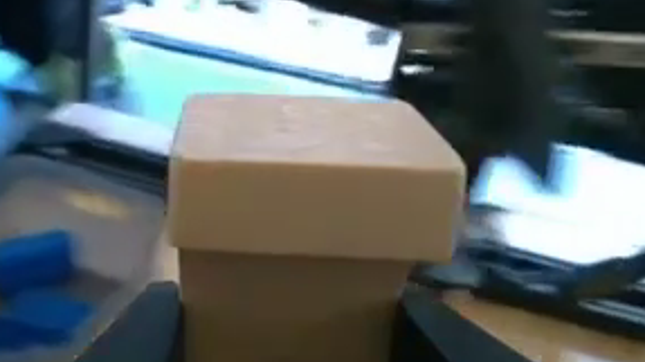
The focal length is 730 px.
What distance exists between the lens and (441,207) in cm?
9.1

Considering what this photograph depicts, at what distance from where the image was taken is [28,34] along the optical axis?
2.21m

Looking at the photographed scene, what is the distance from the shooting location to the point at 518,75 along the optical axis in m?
0.27

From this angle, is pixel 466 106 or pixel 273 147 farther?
pixel 466 106

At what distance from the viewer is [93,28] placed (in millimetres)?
2201

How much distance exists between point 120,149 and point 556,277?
0.41m

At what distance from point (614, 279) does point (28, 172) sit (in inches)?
19.23

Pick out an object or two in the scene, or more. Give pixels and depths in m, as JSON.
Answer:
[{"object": "beige block", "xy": [313, 266], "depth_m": 0.094}]

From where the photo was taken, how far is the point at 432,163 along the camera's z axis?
9.1 cm

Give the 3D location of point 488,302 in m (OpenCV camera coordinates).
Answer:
(0.137, 0.102, 0.633)

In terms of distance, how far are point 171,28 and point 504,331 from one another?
120.11 inches

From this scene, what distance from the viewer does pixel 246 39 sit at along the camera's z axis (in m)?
3.39

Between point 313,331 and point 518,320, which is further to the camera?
point 518,320

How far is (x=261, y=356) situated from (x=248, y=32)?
3382mm

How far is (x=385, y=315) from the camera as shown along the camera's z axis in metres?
0.10

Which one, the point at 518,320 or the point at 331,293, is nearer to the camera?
the point at 331,293

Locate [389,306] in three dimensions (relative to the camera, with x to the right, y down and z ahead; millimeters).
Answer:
(8, 17, 97)

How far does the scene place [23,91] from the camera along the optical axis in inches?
111.59
